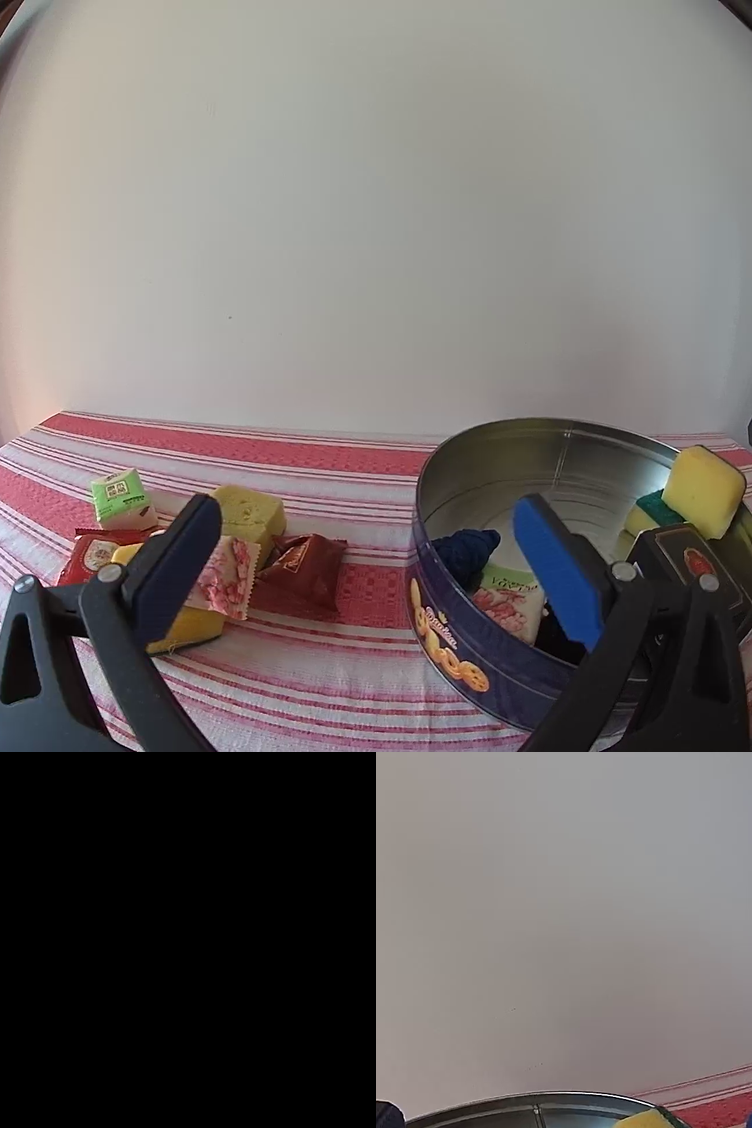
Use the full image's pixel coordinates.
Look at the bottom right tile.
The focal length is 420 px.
1. I'm wondering how far the tin near (503, 1105) is from the point at (415, 799).
It's about 0.281 m.
2. how much behind the tin near (503, 1105) is the point at (582, 757)
0.079 m more distance.
3. How far is the point at (471, 1125) from where the picture was taken?
It's roughly 0.279 m from the lens.
4. camera to the point at (388, 1058) distance pls
0.377 m, roughly.
5. depth of the point at (415, 799)
0.361 m, roughly.
6. What's the distance to the point at (706, 787) from the camera position?
I'd say 0.367 m.
7. What is the distance between the camera and the point at (606, 1079)?
About 0.382 m.
